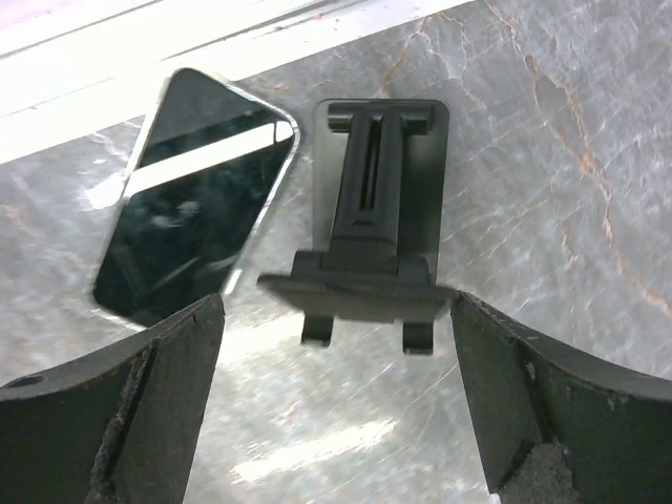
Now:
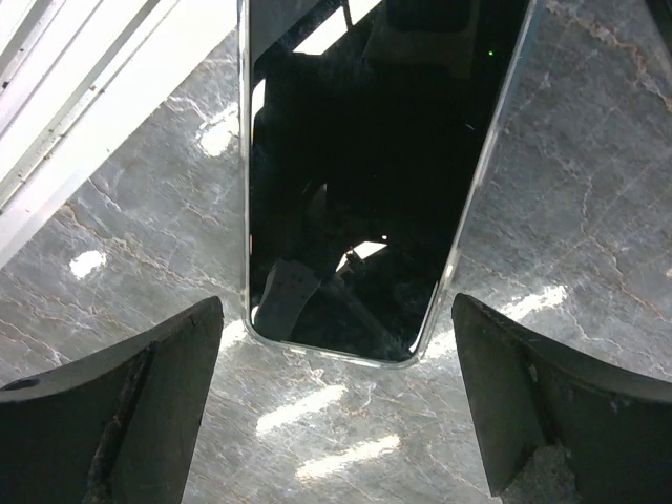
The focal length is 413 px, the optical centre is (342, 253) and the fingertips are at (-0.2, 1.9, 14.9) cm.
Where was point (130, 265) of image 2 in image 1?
[10, 229]
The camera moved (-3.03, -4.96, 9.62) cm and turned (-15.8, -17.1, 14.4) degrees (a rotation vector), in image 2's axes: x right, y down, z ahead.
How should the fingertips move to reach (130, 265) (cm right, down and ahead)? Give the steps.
Same point in image 1: (10, 229)
Lens distortion: small
With the camera's turn undone = (10, 229) rotated by (15.8, 17.1, -14.4) degrees = (162, 184)
Shift in y = 184 − 265 = -81 px
Pixels from centre = 184 − 253 = -69 px
Depth = (focal length × move down − pixels from centre × move ahead) / shift = (413 × (-4.96) − (-69) × 9.62) / (-81) = (-2048.48 − (-663.78)) / (-81) = -1384.7 / (-81) = 17.1 cm
Right of the camera = (x − centre x) × depth / focal length = (130 − 342) × 17.1 / 413 = -8.8 cm
Down from the camera = (y − centre y) × depth / focal length = (265 − 253) × 17.1 / 413 = 0.5 cm
From the fingertips = (right, down, depth) − fingertips = (-8.8, 0.5, 17.1) − (-0.2, 1.9, 14.9) = (-8.6, -1.4, 2.2) cm
Is that point where the fingertips would close? no
